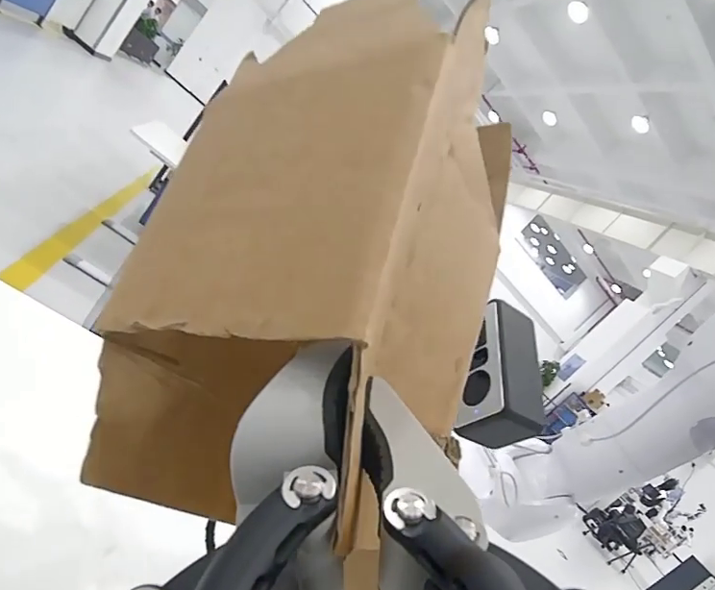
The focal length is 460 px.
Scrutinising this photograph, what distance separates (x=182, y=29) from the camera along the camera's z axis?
267.08 inches

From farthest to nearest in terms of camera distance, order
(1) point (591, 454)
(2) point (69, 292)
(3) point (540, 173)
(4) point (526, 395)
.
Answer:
(3) point (540, 173) → (2) point (69, 292) → (1) point (591, 454) → (4) point (526, 395)

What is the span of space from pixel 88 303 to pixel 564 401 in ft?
18.899

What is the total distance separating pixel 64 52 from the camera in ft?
16.633

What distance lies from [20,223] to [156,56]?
5670mm

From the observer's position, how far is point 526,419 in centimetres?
19.1

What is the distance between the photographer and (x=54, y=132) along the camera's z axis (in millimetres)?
3149

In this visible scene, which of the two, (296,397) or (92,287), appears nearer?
(296,397)

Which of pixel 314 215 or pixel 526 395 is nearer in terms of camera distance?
pixel 314 215

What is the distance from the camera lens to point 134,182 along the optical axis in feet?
11.629

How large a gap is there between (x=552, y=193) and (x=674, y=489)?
4459mm

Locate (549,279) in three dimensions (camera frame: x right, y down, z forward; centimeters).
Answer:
(279.7, -23.0, 684.7)

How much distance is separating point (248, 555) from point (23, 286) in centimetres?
193.8

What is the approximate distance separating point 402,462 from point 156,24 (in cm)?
781.1

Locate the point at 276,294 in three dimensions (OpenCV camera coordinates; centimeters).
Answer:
(-2.0, 0.0, 11.7)

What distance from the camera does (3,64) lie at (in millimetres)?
3456

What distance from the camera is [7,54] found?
372.2cm

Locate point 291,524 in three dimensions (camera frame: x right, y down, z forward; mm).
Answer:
(-12, 41, 77)

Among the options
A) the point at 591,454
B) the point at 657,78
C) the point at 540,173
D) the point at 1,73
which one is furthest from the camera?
the point at 540,173

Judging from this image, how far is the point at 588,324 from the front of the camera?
6655mm

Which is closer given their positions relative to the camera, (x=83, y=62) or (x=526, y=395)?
(x=526, y=395)

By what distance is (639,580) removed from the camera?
445.8 centimetres

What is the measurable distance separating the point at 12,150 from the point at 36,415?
268.6 centimetres
